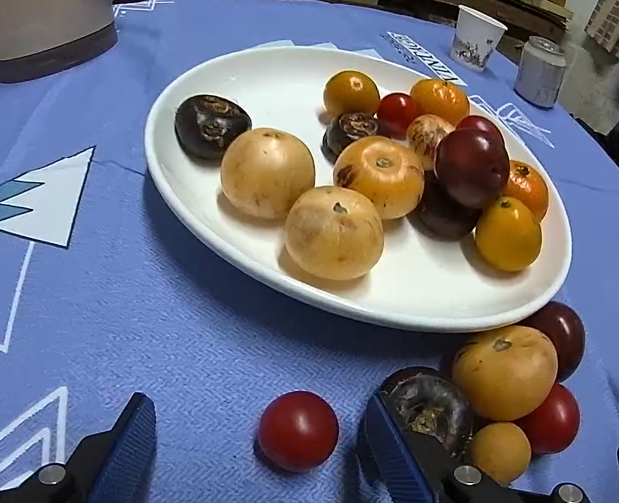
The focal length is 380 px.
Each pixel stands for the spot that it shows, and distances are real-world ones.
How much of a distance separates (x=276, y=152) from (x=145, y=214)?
79 millimetres

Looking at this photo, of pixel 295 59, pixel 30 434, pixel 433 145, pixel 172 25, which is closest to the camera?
pixel 30 434

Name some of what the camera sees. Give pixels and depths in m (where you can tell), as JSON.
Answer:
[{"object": "white plate", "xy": [192, 201]}, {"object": "blue tabletop", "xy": [136, 325], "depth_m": 0.146}, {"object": "dark wrinkled fruit", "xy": [432, 412], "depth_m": 0.123}, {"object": "small red tomato", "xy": [298, 431], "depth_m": 0.110}, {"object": "tan round fruit", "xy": [506, 372], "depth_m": 0.124}]

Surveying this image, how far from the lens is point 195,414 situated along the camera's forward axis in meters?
0.127

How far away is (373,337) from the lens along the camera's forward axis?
0.534 ft

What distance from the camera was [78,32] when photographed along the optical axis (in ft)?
0.990

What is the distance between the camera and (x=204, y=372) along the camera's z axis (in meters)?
0.139

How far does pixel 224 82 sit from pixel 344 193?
14.3 cm

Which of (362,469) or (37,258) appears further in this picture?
(37,258)

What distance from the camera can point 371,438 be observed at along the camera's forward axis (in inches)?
4.31

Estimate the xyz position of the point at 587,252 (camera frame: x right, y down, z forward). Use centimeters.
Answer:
(22.1, -0.8, 24.4)

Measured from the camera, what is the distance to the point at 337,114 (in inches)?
9.68

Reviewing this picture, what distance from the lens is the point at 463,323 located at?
0.131 m

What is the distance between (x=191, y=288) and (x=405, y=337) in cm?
9.8

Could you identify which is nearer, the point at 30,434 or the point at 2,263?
the point at 30,434

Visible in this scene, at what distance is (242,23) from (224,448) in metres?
0.477

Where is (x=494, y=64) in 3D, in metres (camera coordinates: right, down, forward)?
(0.310, -0.313, 0.526)

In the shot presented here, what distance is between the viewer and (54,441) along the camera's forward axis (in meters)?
0.106
